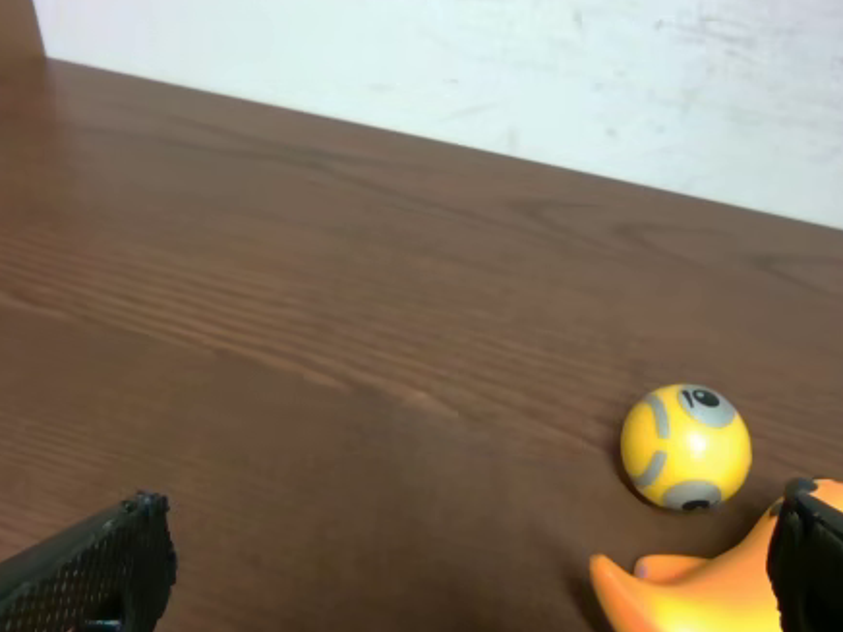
How wide is the yellow ball at [683, 431] where the fingers would close on it?
2.2 inches.
what depth is the yellow ball at [683, 431] at
10.8 inches.
Along the viewing direction, how far away is the orange-yellow toy at [697, 605]?
8.0 inches.
